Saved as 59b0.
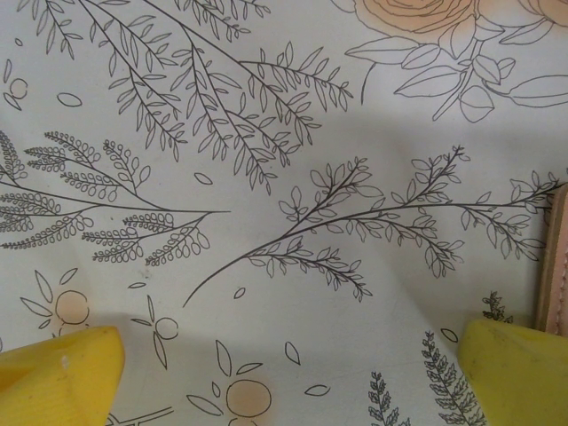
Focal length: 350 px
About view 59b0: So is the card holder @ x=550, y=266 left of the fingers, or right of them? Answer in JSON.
{"value": "right"}

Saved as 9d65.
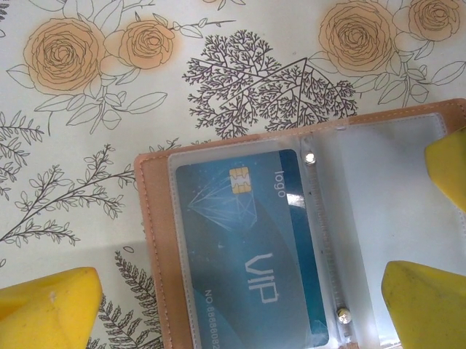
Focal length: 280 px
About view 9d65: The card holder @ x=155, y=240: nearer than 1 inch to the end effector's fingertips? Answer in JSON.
{"value": false}

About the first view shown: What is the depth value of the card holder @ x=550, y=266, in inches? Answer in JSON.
{"value_in": 3.5}

